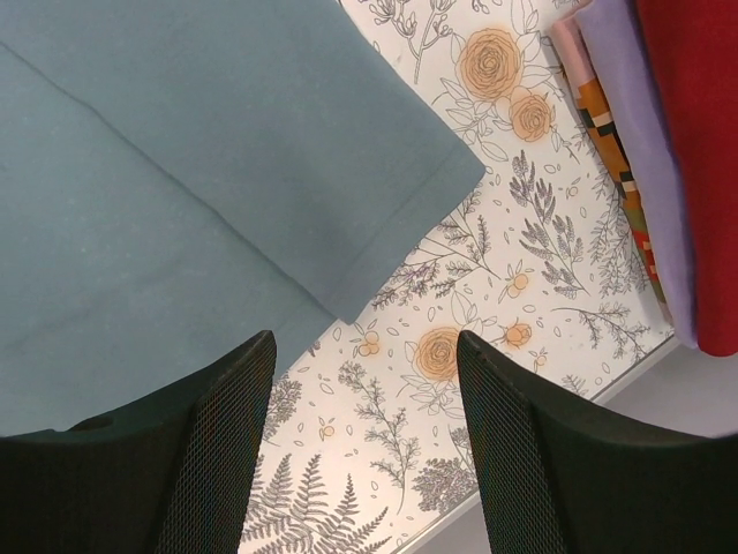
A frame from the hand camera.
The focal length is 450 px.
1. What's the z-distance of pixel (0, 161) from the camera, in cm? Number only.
22.6
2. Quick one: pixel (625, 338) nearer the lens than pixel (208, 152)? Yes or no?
no
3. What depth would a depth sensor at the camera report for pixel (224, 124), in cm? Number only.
24.2
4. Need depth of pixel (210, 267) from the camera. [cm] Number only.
26.1
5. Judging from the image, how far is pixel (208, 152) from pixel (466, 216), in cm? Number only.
15.6
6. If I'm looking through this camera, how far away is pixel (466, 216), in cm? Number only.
28.4
